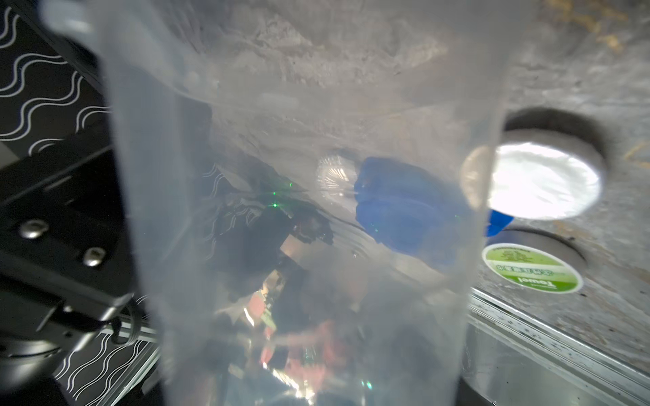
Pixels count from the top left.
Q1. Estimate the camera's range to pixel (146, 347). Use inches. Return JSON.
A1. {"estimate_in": 23.7}

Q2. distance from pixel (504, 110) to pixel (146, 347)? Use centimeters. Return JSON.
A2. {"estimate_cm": 83.3}

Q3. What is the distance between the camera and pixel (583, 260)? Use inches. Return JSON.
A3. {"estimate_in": 4.7}

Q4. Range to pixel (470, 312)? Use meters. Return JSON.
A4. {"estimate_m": 0.251}

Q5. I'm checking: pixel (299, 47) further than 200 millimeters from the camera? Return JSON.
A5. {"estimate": false}

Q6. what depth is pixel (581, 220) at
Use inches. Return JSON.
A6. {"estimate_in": 4.1}

